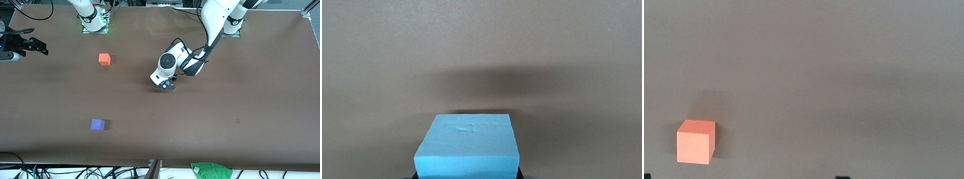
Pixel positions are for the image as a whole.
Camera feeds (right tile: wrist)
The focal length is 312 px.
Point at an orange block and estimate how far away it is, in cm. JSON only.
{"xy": [696, 141], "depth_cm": 57.0}
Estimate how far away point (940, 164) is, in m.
0.63
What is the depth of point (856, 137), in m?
0.62
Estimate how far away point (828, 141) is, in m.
0.63
